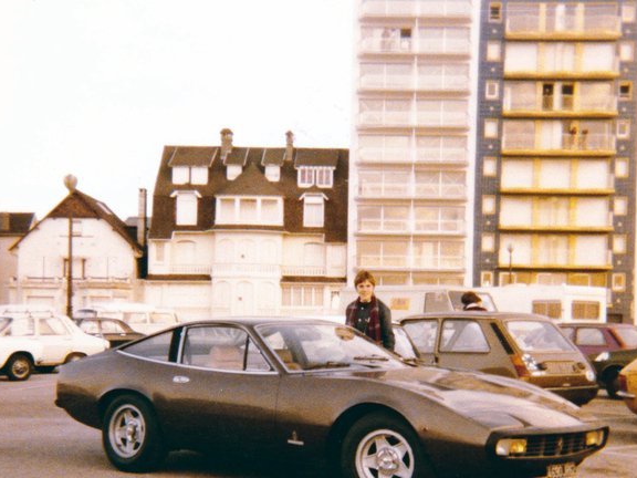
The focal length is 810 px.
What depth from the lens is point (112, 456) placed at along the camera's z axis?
7.51 metres

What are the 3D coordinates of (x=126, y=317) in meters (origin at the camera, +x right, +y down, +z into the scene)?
(-8.50, 3.45, 35.90)

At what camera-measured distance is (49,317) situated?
21.3m

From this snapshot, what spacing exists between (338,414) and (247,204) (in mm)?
50269

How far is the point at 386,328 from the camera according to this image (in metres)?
8.80

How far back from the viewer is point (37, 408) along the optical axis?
42.4ft

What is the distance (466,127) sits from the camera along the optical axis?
55.1 metres

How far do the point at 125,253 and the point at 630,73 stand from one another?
3698 cm

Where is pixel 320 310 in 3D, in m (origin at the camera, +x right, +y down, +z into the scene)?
(0.11, 4.90, 55.78)

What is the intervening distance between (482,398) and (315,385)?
129 centimetres

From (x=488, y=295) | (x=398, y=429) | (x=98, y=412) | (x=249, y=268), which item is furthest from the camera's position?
(x=249, y=268)

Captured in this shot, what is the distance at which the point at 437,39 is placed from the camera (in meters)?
55.7

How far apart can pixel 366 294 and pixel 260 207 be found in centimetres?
4705

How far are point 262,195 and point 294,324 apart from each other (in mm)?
48681

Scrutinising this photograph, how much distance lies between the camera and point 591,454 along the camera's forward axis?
6.04 metres

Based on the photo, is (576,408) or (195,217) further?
(195,217)

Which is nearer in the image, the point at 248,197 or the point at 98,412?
the point at 98,412

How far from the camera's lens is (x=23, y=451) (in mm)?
8506

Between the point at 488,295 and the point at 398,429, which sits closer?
the point at 398,429

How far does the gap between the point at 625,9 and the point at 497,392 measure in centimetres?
5629

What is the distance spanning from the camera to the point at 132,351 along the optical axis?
25.6 ft

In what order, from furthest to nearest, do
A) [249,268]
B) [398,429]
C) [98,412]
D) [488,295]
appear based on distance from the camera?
[249,268]
[488,295]
[98,412]
[398,429]

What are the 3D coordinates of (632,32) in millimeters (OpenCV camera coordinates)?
(21497, -14143, 55865)
